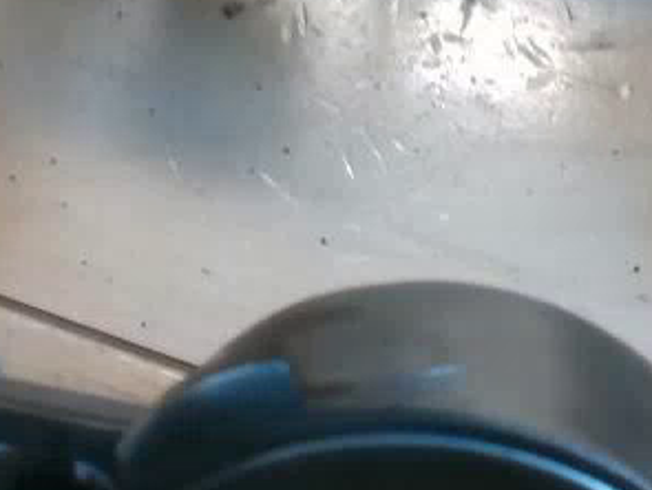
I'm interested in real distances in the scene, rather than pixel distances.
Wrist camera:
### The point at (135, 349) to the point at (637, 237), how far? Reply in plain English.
They're about 11.7 cm apart.

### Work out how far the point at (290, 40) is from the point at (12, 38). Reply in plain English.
Close to 6.4 cm.

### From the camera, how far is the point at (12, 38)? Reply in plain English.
Its depth is about 28.9 cm.

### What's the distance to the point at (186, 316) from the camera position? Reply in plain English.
Somewhere near 29.5 cm.

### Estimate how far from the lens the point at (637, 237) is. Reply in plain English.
It's about 24.7 cm away.

